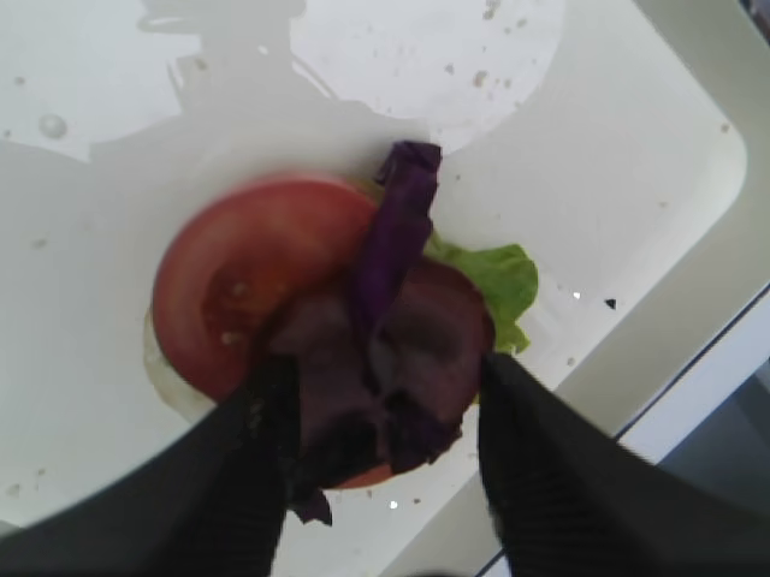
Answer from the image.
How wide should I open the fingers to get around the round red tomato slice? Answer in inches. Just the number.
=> 1.1
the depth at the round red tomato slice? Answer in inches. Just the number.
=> 5.1
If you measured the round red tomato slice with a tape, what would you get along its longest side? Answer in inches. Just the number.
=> 2.2
